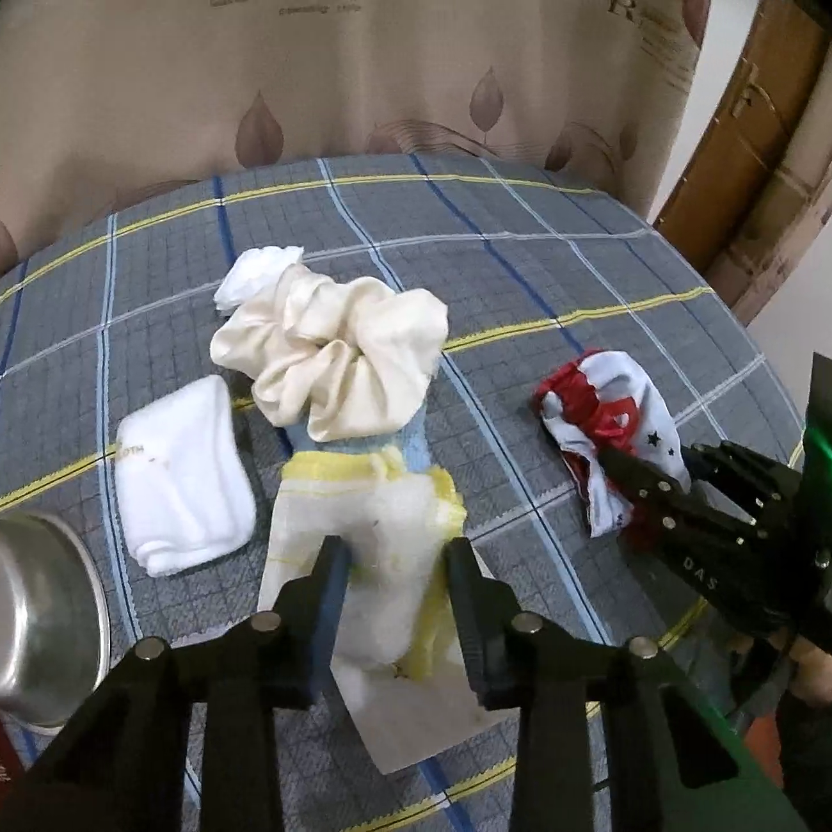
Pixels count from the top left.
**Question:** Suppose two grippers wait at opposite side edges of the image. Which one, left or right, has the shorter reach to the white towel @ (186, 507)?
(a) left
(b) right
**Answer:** (a)

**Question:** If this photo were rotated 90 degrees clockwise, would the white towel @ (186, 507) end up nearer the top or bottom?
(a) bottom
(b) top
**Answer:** (b)

